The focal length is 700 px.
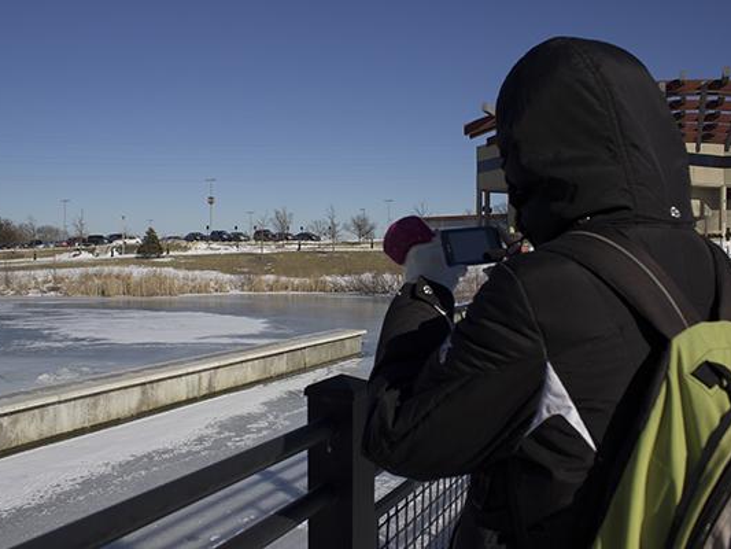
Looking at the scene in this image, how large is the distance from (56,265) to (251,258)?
1198 centimetres

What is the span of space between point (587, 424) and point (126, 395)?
770cm

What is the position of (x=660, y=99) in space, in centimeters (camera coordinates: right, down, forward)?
(56, -33, 131)

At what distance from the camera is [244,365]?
32.7ft

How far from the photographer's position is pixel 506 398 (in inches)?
45.7

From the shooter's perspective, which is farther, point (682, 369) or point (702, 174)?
point (702, 174)

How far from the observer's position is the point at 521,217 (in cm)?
139

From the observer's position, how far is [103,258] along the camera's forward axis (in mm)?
50094

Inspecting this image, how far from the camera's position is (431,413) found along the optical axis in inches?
47.9

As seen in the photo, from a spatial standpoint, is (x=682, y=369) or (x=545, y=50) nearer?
(x=682, y=369)

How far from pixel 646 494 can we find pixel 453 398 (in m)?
0.33

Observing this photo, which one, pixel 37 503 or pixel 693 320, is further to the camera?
pixel 37 503

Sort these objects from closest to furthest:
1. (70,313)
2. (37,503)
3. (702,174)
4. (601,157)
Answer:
(601,157) → (37,503) → (70,313) → (702,174)

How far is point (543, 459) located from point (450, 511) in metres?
2.31

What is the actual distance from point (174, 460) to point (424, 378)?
558 centimetres

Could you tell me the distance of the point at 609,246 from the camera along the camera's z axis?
3.81 feet

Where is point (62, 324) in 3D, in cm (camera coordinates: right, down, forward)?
(-692, 114, 1592)

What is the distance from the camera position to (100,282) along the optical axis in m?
26.5

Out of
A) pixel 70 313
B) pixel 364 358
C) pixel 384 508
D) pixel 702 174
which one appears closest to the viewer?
pixel 384 508

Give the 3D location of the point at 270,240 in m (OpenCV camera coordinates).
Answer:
(-10.77, -3.82, 79.30)

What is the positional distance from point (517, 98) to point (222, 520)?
424 cm

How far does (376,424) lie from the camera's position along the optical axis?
1.31 metres

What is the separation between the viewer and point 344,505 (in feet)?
7.21
